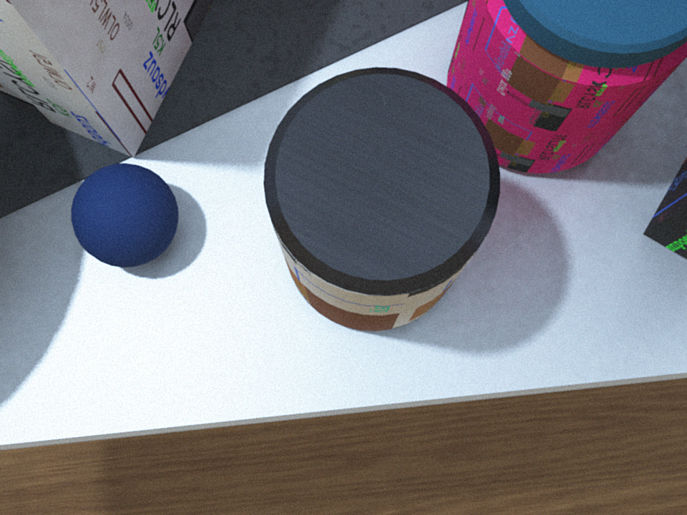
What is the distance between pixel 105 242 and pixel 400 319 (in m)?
0.12

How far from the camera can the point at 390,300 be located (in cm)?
27.1

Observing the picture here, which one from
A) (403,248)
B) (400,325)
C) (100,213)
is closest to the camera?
(403,248)

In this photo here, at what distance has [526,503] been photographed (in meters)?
1.05

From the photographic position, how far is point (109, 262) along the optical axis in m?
0.34

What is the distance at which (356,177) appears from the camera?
26.4cm

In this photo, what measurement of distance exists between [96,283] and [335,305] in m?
0.12

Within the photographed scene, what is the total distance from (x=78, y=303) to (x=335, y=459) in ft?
2.42

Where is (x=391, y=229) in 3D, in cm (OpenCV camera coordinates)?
(1.5, -0.9, 26.1)

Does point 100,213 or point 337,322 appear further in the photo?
point 337,322

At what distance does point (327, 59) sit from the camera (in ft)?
1.27

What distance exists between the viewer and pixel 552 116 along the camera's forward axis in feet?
1.01

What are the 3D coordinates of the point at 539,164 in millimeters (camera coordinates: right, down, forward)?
(82, -39, 360)

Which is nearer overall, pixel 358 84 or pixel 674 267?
pixel 358 84

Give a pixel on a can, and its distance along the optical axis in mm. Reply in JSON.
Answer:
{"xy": [380, 194], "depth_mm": 263}

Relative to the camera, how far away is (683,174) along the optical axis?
364 millimetres

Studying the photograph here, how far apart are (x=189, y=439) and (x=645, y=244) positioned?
0.80 metres

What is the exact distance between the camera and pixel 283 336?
36.5cm
